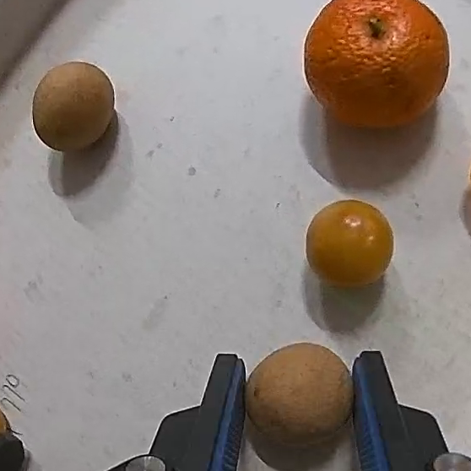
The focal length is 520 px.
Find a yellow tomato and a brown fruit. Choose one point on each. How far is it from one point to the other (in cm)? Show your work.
Yellow tomato: pixel (348, 245), depth ≈ 11.4 cm
Brown fruit: pixel (300, 397), depth ≈ 10.8 cm
Difference in the image plane ≈ 3.4 cm
Depth difference = 11.4 - 10.8 = 0.6 cm
Total distance = √(difference in the image plane² + depth difference²) = √(3.4² + 0.6²) = 3.5 cm
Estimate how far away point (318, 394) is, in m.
0.11
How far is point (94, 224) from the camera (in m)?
0.15
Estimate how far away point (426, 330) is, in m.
0.13
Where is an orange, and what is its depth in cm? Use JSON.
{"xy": [376, 51], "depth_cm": 11.1}
